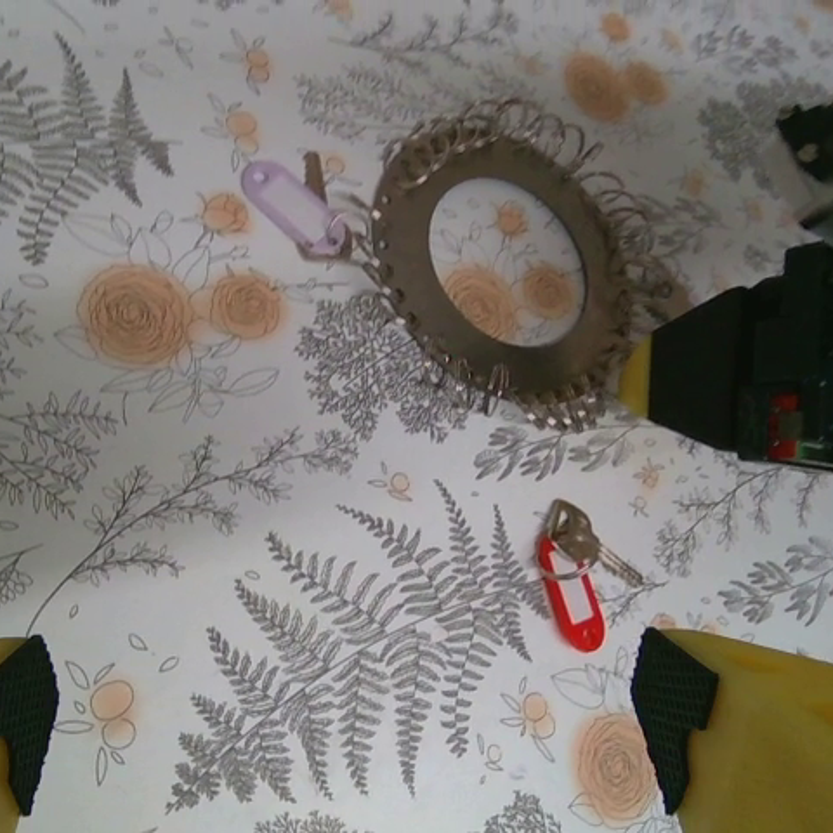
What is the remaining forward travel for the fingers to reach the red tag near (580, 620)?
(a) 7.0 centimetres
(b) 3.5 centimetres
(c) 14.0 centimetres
(c)
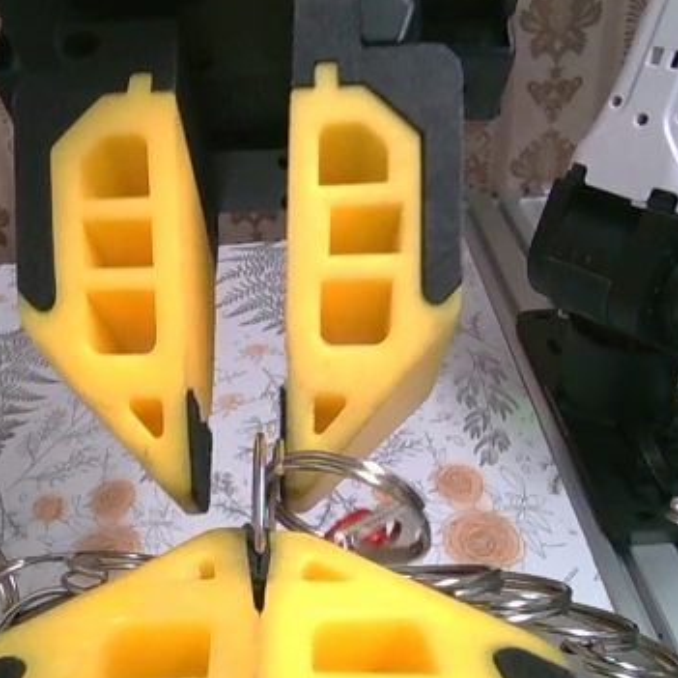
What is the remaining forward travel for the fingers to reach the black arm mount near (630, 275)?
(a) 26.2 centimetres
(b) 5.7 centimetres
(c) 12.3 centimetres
(a)
